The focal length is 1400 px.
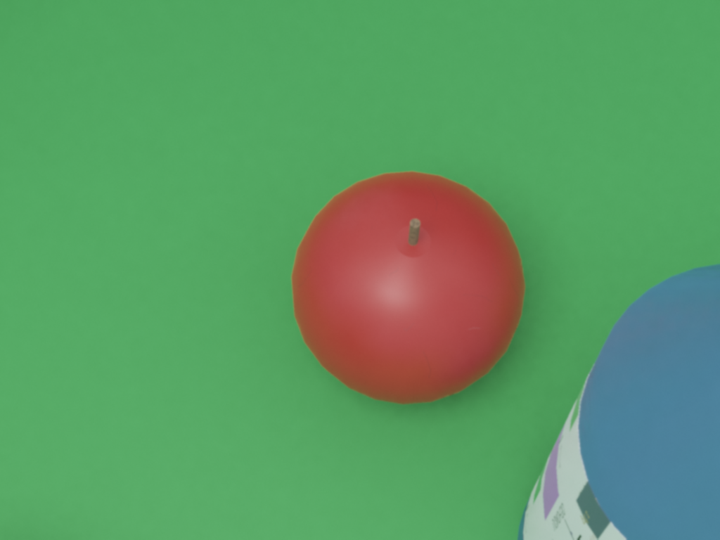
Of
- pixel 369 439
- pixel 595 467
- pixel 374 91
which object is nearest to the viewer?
pixel 595 467

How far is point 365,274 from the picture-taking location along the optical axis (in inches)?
13.52

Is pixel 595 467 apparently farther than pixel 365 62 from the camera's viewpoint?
No

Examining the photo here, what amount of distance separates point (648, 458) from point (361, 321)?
0.111 metres

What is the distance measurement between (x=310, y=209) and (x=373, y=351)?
77 mm

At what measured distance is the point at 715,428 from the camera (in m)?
0.235

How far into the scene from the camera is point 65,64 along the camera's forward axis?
0.430m

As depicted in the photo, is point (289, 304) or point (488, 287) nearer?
point (488, 287)

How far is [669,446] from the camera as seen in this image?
243 millimetres

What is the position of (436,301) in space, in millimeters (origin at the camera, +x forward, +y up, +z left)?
(342, -8, -19)

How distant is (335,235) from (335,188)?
65 millimetres

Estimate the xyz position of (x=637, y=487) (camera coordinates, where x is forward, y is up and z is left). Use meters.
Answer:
(0.251, -0.039, -0.050)

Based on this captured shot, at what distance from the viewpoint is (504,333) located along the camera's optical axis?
1.167ft

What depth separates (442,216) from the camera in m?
0.349

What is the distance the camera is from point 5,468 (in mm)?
378

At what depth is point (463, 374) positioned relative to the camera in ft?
1.160

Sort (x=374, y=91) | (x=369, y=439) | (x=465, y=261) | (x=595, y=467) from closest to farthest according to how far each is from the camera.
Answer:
(x=595, y=467)
(x=465, y=261)
(x=369, y=439)
(x=374, y=91)

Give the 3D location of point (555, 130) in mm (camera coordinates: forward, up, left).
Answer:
(424, 42, -59)

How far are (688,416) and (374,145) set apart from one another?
7.83 inches

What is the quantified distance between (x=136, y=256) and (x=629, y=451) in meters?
0.194

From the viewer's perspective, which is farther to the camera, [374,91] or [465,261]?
[374,91]

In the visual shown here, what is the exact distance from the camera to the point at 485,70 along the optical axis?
0.432 metres

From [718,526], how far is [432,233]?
12.4 centimetres
